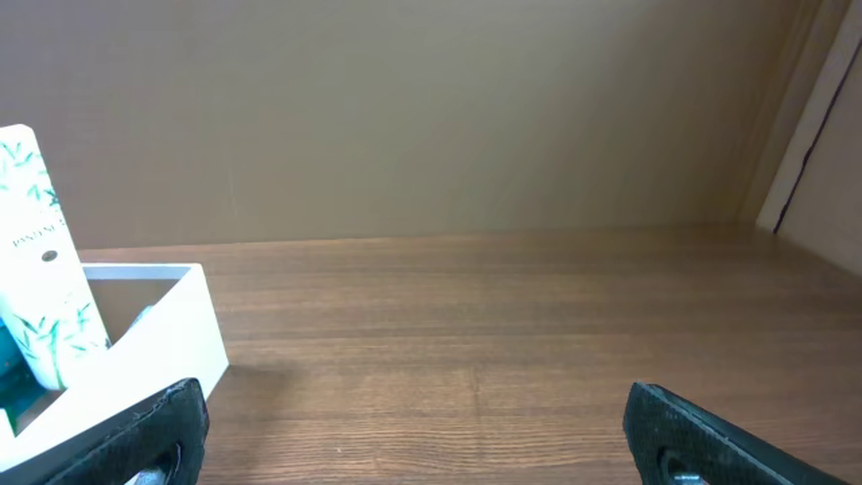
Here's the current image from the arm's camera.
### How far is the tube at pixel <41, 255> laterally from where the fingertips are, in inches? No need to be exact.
left by 10

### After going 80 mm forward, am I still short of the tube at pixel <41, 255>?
Yep

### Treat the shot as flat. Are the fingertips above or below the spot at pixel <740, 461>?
Above

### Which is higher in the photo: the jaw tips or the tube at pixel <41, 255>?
The tube at pixel <41, 255>

